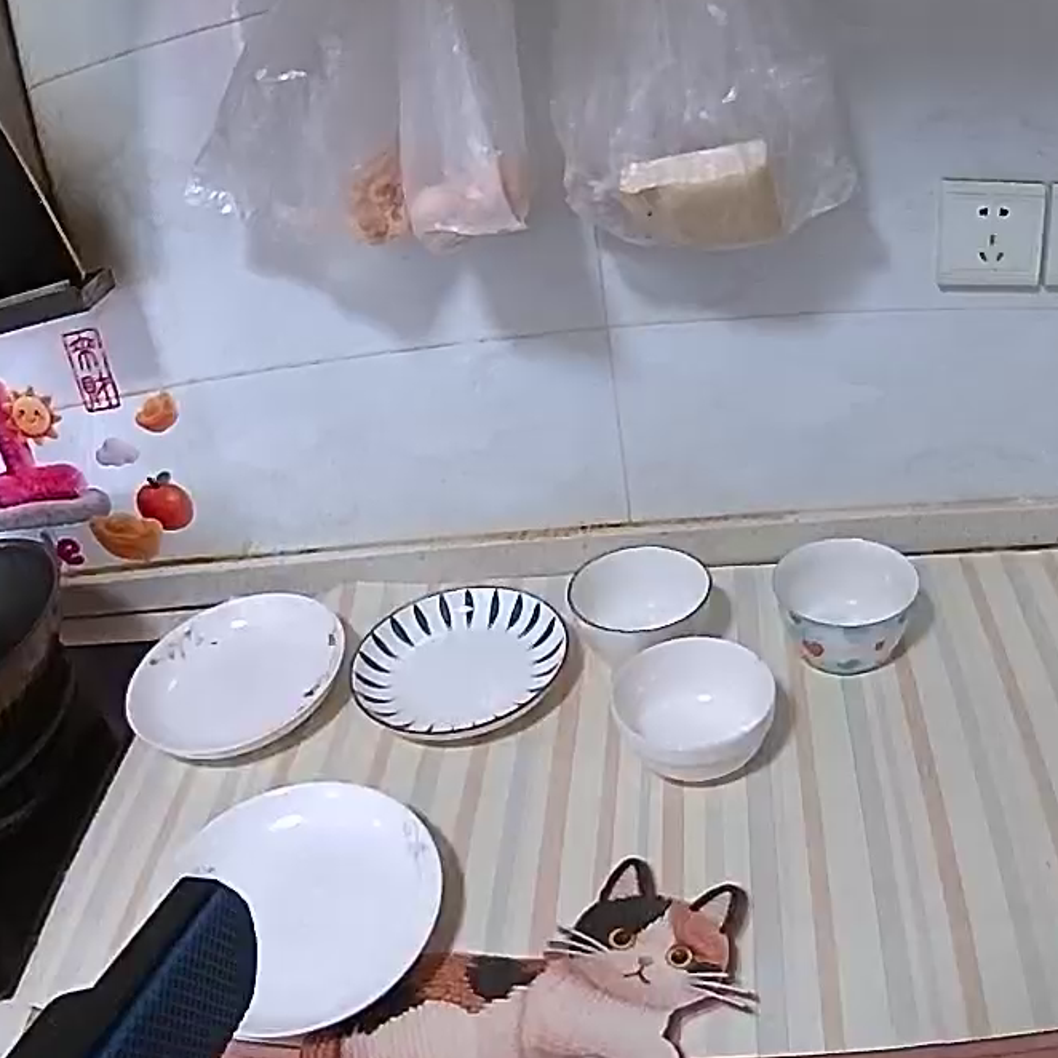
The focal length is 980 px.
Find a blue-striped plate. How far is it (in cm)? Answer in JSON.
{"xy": [459, 662], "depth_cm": 82.3}
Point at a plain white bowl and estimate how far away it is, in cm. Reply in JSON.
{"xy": [692, 705], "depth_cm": 73.0}
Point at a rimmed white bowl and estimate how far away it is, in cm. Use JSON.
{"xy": [641, 596], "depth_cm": 80.6}
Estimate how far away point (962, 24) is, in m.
0.601
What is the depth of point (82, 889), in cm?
64.0
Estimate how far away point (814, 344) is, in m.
0.773
